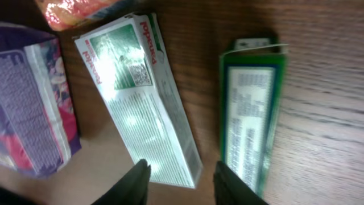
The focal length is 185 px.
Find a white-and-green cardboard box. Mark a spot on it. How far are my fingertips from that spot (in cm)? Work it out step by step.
Where the fingertips would meet: at (179, 169), depth ≈ 9.5 cm
White-and-green cardboard box: at (142, 97), depth ≈ 11.3 cm
Forward = object depth − fingertip depth = 11.3 − 9.5 = 1.8 cm
Right of the fingertips ≈ -2.3 cm
Down from the fingertips ≈ -3.7 cm
Straight-line distance = √(forward² + right² + down²) = √(1.8² + (-2.3)² + (-3.7)²) = 4.7 cm
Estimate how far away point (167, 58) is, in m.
0.118
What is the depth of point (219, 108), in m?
0.127
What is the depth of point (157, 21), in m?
0.111
